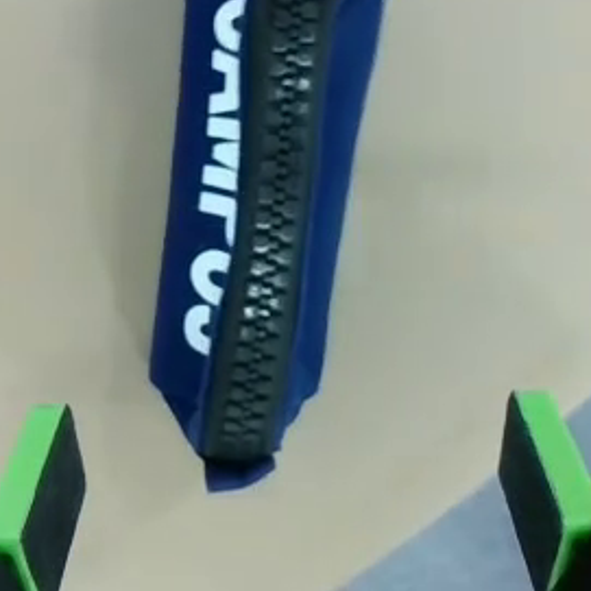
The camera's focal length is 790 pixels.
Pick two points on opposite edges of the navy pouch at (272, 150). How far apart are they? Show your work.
Real size ≈ 7.5 cm
Edges: (176, 141), (352, 158)
Size in pixels = √((352 - 176)² + (158 - 141)²) = 177 px
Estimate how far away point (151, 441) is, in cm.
36.2
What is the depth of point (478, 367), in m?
0.373
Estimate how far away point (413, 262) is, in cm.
35.9
